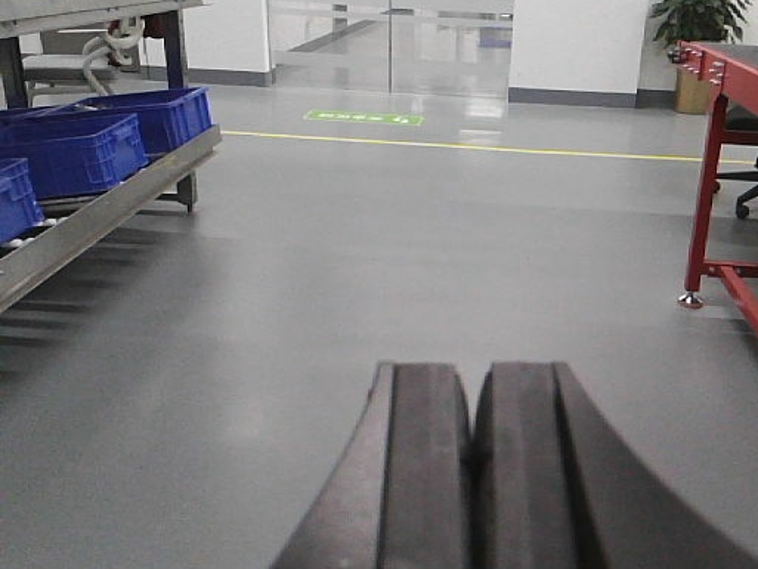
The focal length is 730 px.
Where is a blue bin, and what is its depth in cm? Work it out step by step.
Position in the image: (21, 212)
Edge pixels: (22, 158), (22, 232)
Apparent size = 232 - 158 = 74 px
Real size ≈ 18.0 cm
Depth = focal length × real size / apparent size = 730 × 18.0 / 74 = 177.6 cm
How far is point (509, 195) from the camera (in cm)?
337.8
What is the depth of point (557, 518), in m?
0.09
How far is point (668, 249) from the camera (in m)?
2.82
